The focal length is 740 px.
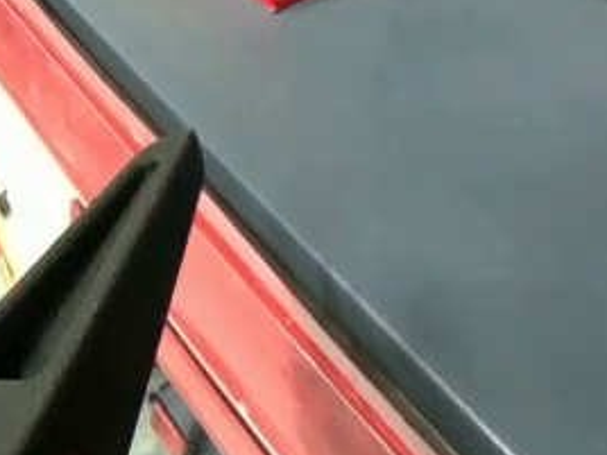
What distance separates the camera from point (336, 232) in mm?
180

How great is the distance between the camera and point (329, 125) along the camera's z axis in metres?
0.201

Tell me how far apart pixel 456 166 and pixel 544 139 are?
26mm

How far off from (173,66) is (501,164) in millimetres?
101

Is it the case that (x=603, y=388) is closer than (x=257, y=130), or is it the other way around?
(x=603, y=388)

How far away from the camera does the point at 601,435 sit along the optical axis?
142 millimetres

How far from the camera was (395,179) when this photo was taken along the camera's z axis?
187mm

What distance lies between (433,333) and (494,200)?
0.131 feet

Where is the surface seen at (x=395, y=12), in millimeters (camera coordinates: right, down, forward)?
(29, -67, 226)

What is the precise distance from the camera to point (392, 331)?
0.531 ft

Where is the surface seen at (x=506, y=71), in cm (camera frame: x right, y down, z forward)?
(5.8, -4.5, 20.6)

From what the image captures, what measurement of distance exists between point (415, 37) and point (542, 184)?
66 millimetres

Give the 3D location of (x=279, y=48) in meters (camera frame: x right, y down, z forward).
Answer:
(-0.007, -0.053, 0.223)

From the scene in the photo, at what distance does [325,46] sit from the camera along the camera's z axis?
22.1 cm

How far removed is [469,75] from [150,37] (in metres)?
0.098

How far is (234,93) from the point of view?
0.213 metres

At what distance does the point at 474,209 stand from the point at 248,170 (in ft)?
0.196

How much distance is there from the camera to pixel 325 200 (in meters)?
0.187

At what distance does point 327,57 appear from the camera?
21.8cm
